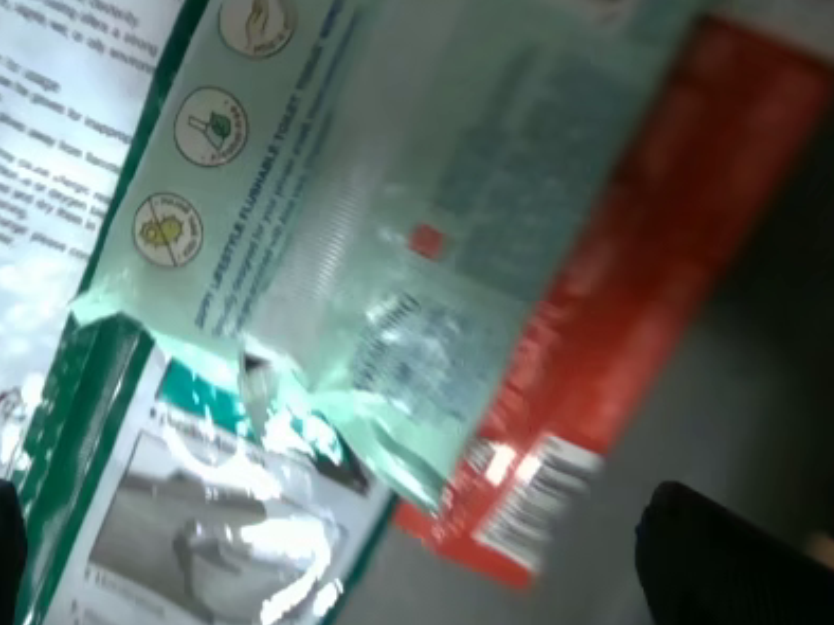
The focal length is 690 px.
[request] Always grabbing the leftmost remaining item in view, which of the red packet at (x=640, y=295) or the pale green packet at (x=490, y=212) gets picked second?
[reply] the red packet
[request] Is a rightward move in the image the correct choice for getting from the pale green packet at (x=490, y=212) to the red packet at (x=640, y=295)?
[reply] yes
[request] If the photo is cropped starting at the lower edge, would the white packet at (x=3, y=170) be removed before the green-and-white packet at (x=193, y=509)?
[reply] no
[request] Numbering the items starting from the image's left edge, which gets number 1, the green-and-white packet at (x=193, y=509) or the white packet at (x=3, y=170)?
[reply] the white packet
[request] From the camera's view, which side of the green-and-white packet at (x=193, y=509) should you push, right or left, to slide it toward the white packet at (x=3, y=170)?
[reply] right
